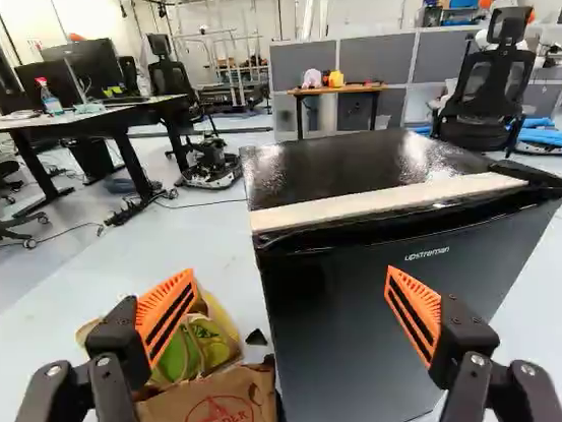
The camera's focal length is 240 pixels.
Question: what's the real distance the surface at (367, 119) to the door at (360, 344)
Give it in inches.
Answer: approx. 123 in

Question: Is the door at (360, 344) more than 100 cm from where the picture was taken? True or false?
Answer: false

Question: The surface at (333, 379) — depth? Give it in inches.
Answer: approx. 18 in

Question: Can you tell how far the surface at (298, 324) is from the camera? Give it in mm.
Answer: approx. 346 mm

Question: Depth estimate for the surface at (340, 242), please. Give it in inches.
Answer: approx. 11 in

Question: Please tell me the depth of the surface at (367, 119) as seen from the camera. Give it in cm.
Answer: approx. 305 cm

